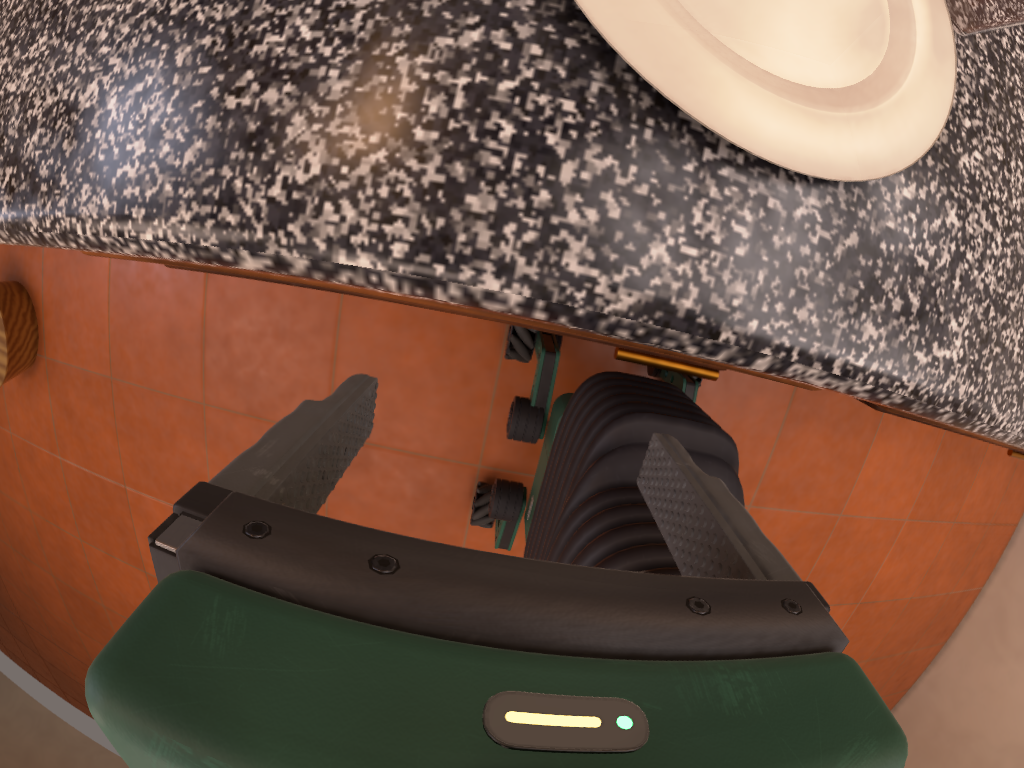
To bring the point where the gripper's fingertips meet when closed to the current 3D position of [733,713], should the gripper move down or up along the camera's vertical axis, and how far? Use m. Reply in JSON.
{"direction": "down", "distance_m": 0.022}

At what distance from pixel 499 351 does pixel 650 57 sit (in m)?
0.987

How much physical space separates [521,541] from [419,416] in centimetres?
47.3

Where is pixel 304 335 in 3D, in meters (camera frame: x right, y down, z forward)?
(-0.537, -0.126, 1.137)

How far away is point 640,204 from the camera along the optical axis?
210 mm

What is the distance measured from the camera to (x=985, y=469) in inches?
51.34

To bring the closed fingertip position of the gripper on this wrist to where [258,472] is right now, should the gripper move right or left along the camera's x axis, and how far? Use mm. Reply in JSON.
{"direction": "left", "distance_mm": 57}

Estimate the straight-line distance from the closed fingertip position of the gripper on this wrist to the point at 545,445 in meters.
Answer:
0.766

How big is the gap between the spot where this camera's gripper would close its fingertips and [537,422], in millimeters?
727

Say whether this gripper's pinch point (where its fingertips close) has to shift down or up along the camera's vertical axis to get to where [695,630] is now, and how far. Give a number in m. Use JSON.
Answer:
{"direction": "down", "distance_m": 0.018}

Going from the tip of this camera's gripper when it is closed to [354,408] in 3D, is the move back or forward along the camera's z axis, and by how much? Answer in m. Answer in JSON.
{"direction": "back", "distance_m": 0.035}

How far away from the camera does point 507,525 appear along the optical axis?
1007 mm

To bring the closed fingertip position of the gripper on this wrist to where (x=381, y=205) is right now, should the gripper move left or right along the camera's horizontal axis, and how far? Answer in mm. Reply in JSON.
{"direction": "left", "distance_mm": 63}

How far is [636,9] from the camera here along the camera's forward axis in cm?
16.6

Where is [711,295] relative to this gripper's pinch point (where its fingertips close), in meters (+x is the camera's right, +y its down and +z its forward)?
(0.101, -0.065, 0.039)

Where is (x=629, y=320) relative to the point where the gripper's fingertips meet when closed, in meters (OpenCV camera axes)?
(0.059, -0.052, 0.047)

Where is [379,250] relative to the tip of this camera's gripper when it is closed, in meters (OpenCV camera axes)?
(-0.065, -0.085, 0.033)

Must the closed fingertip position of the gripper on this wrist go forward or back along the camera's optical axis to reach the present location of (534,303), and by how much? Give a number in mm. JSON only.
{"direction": "forward", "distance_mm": 47}

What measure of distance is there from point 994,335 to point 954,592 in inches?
103.01

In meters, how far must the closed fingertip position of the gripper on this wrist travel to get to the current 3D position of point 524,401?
0.741
